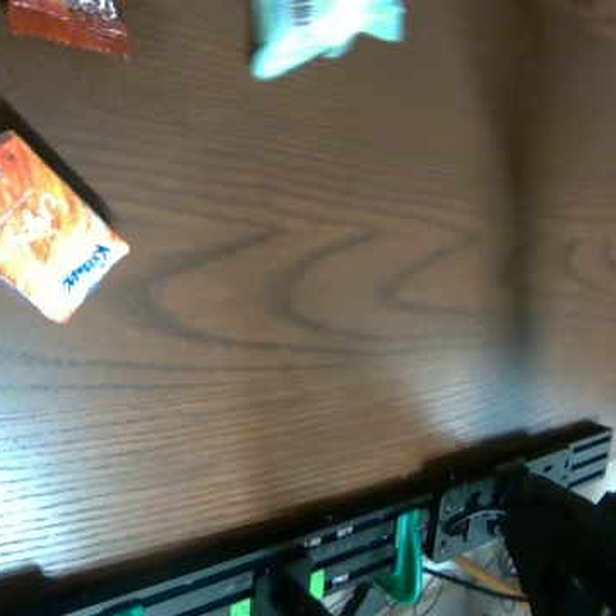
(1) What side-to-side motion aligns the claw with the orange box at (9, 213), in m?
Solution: Left by 0.097 m.
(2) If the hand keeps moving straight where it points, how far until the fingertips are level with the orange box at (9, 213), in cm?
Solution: 15.6 cm.
